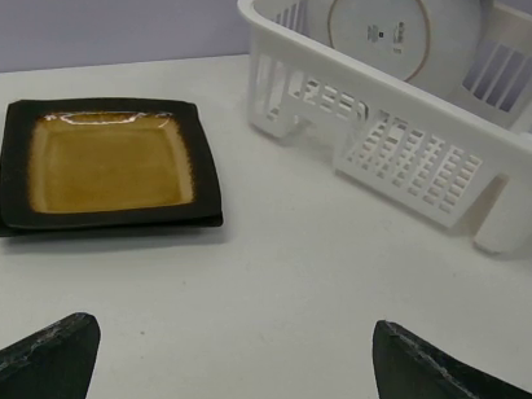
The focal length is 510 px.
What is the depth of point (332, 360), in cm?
43.4
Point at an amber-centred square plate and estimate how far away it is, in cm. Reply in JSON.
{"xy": [101, 161], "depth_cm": 51.8}
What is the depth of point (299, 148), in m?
0.62
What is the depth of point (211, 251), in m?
0.49
